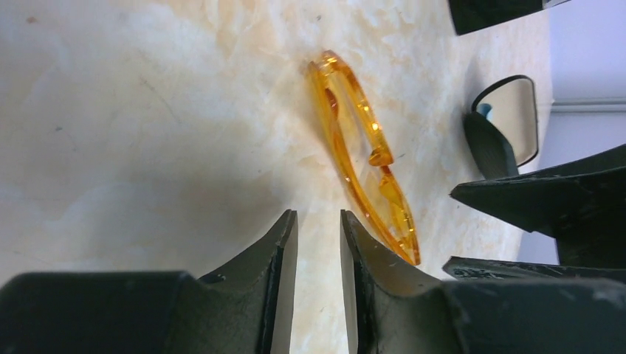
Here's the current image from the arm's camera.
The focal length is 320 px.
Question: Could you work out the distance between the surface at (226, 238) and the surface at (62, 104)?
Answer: 7.5 centimeters

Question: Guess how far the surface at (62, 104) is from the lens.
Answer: 9.1 centimeters

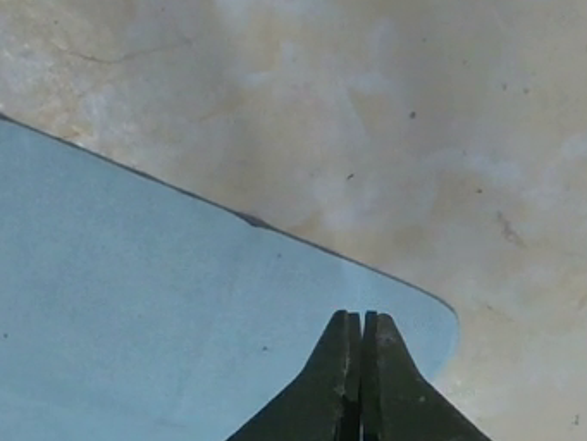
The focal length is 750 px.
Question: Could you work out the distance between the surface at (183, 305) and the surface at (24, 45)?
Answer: 6.4 centimeters

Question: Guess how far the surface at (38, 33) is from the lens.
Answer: 14.5 centimeters

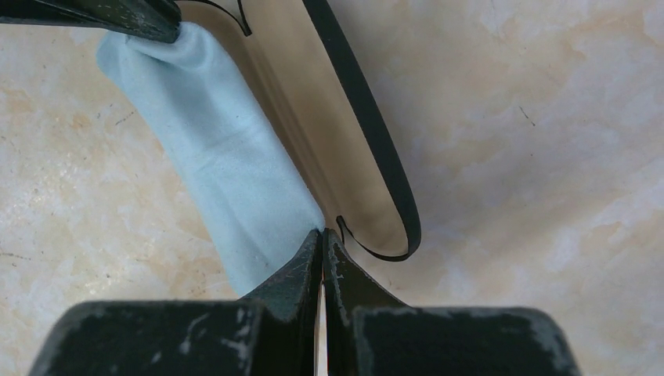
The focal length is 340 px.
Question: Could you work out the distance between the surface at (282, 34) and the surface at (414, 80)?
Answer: 7.5 centimeters

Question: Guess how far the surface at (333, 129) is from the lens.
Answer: 18.7 centimeters

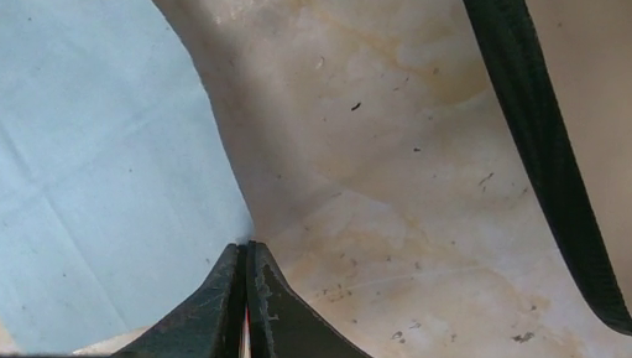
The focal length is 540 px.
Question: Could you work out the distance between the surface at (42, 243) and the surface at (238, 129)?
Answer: 9.0 centimeters

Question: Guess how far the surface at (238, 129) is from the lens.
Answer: 17.4 centimeters

